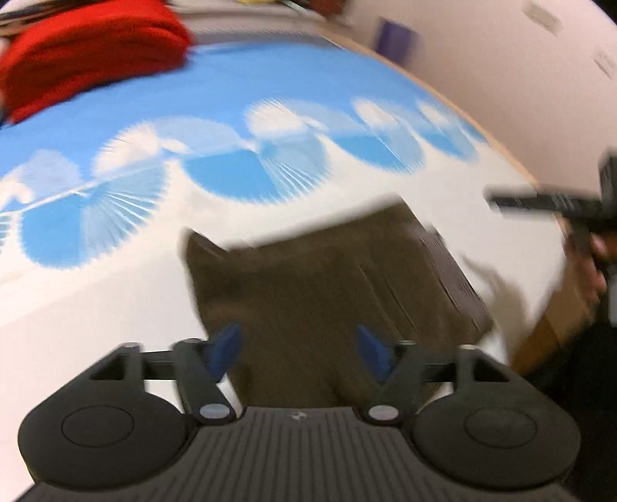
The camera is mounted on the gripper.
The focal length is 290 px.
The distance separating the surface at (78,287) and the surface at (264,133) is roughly 41.5 cm.
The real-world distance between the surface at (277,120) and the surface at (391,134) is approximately 27.9 cm.
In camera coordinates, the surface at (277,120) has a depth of 54.9 cm.
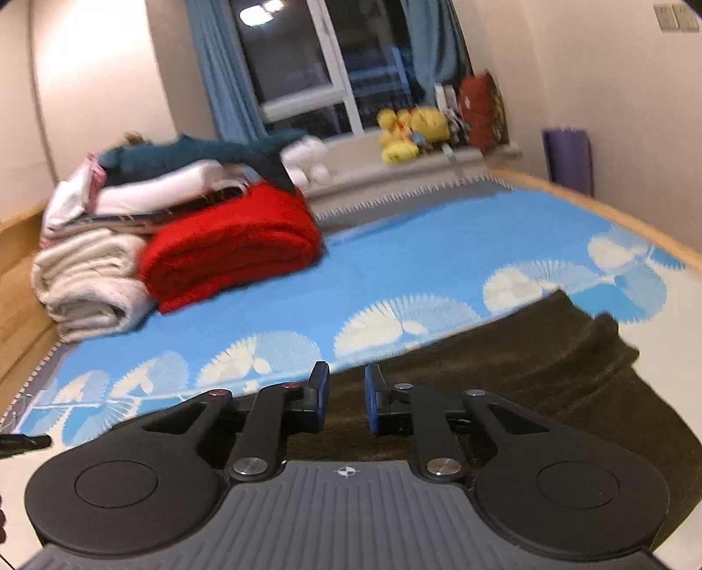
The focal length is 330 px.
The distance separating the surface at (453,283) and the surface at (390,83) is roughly 184.7 cm.
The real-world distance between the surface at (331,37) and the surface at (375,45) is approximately 30.4 cm.
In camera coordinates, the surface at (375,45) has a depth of 175.8 cm.
